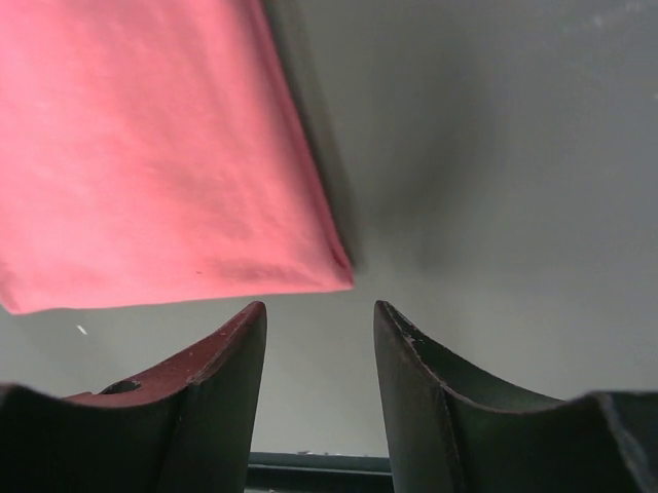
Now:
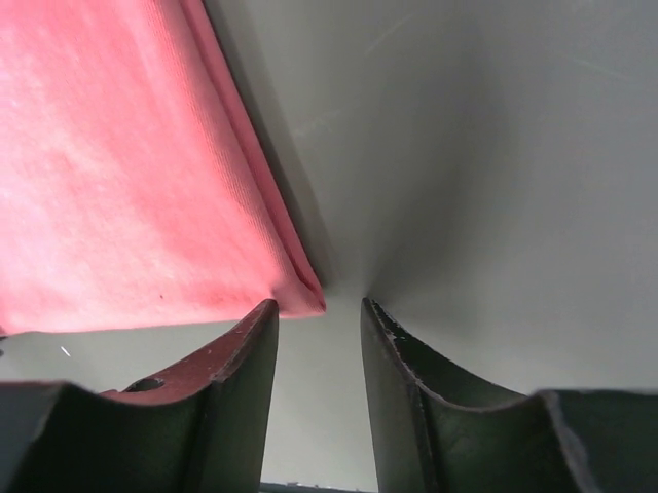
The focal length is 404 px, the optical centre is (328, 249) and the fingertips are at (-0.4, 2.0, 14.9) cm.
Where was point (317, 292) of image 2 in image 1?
[347, 269]
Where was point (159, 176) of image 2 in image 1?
[210, 159]
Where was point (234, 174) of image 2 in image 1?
[283, 159]
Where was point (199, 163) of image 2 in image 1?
[252, 149]
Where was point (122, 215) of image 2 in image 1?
[170, 195]
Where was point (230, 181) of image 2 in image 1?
[279, 165]
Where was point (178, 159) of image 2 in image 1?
[231, 145]
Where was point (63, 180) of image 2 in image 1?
[113, 162]
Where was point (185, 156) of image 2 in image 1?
[239, 142]
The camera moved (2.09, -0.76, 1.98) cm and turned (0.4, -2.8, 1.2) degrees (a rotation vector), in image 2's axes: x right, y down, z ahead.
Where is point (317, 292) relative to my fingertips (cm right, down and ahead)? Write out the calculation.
Match in image 1: (347, 269)
Lens distortion: small
Corrected for the turn = (347, 269) rotated by (-0.4, 2.8, -1.2) degrees = (367, 271)
Disparity in x = 367 − 317 = 50 px
Pixels from centre = 367 − 328 = 39 px
Depth = (focal length × move right − pixels from centre × move ahead) / disparity = (404 × 2.09 − 39 × 1.98) / 50 = (844.36 − 77.22) / 50 = 767.14 / 50 = 15.3 cm
Right of the camera = (x − centre x) × depth / focal length = (317 − 328) × 15.3 / 404 = -0.4 cm
Down from the camera = (y − centre y) × depth / focal length = (292 − 249) × 15.3 / 404 = 1.6 cm
Offset = (right, down, depth) − fingertips = (-0.4, 1.6, 15.3) − (-0.4, 2.0, 14.9) = (0.0, -0.4, 0.4) cm
Between the fingers? maybe
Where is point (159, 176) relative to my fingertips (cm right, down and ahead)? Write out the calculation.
Match in image 1: (210, 159)
Lens distortion: small
Corrected for the turn = (210, 159) rotated by (-0.4, 2.8, -1.2) degrees = (230, 165)
Disparity in x = 230 − 159 = 71 px
Pixels from centre = 230 − 328 = -98 px
Depth = (focal length × move right − pixels from centre × move ahead) / disparity = (404 × 2.09 − (-98) × 1.98) / 71 = (844.36 − (-194.04)) / 71 = 1038.4 / 71 = 14.6 cm
Right of the camera = (x − centre x) × depth / focal length = (159 − 328) × 14.6 / 404 = -6.1 cm
Down from the camera = (y − centre y) × depth / focal length = (176 − 249) × 14.6 / 404 = -2.6 cm
Offset = (right, down, depth) − fingertips = (-6.1, -2.6, 14.6) − (-0.4, 2.0, 14.9) = (-5.7, -4.6, -0.3) cm
Between the fingers? no
